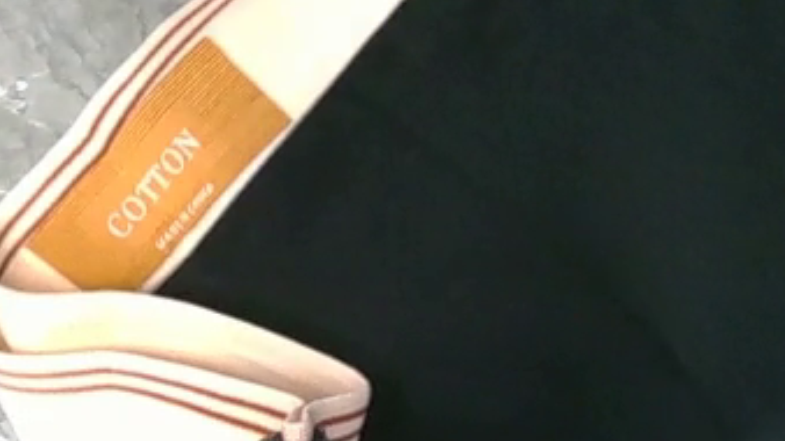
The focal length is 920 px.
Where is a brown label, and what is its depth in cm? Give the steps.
Location: (203, 124)
Edge pixels: (67, 275), (246, 77)
Span in pixels = √((246 - 67)² + (275 - 77)²) = 267 px
True span ≈ 5.5 cm
Depth = focal length × true span / span in pixels = 920 × 5.5 / 267 = 19.0 cm
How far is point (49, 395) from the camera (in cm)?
17.8
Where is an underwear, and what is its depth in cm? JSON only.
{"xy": [595, 147], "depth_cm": 18.8}
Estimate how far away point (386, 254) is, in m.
0.203
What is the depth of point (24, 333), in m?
0.176
